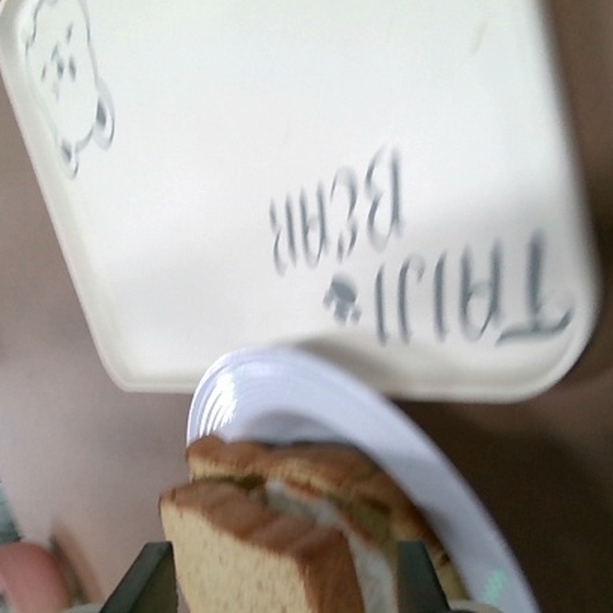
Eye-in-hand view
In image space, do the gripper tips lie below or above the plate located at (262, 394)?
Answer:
In the picture, the gripper tips are below the plate located at (262, 394).
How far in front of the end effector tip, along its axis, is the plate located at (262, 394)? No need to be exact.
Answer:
Something like 10 centimeters.
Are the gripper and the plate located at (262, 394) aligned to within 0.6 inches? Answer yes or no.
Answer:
No
